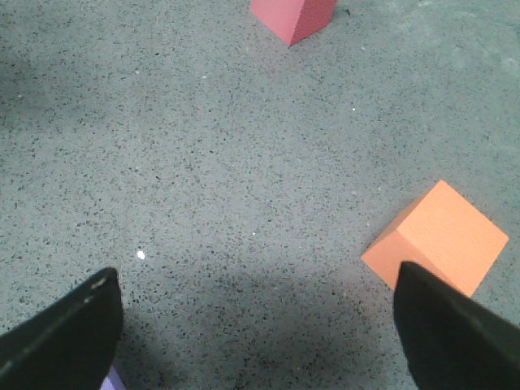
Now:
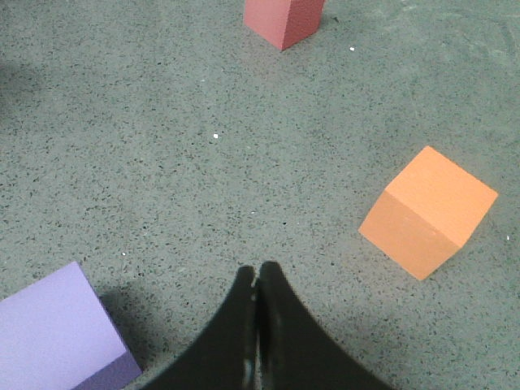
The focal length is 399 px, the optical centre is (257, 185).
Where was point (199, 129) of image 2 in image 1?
[199, 135]
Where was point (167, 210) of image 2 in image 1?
[164, 229]
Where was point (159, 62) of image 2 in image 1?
[157, 53]
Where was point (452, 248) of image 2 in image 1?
hidden
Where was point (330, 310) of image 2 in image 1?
[329, 344]
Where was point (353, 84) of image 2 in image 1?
[363, 89]
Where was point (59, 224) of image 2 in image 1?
[48, 241]
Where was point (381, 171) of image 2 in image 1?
[386, 191]
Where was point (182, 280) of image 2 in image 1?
[179, 308]
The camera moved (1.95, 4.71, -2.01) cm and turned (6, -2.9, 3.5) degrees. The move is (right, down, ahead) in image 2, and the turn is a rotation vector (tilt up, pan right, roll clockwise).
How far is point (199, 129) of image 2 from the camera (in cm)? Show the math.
In image 1: (199, 135)
Lens distortion: small
Corrected for the turn = (199, 135) rotated by (-6, 2.9, -3.5) degrees = (218, 180)
Parallax in y = 180 - 129 = 51 px
Pixels from centre = 180 - 185 = -5 px
Depth = (focal length * move down - pixels from centre * move ahead) / parallax = (399 * 4.71 - (-5) * (-2.01)) / 51 = (1879.29 - 10.05) / 51 = 1869.24 / 51 = 36.7 cm
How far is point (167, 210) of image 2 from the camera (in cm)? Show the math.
In image 1: (164, 229)
Lens distortion: small
Corrected for the turn = (164, 229) rotated by (-6, 2.9, -3.5) degrees = (188, 276)
Parallax in y = 276 - 210 = 66 px
Pixels from centre = 276 - 185 = 91 px
Depth = (focal length * move down - pixels from centre * move ahead) / parallax = (399 * 4.71 - 91 * (-2.01)) / 66 = (1879.29 - (-182.91)) / 66 = 2062.2 / 66 = 31.2 cm
